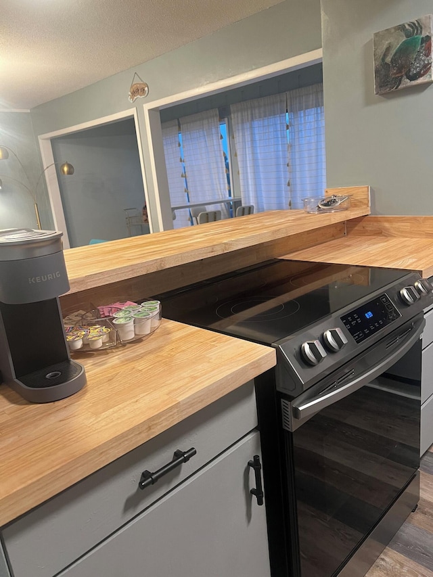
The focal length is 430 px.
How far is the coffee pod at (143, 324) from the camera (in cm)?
111.1
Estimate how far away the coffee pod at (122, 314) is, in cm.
114.2
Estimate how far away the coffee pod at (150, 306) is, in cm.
122.4
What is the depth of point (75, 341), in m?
1.04
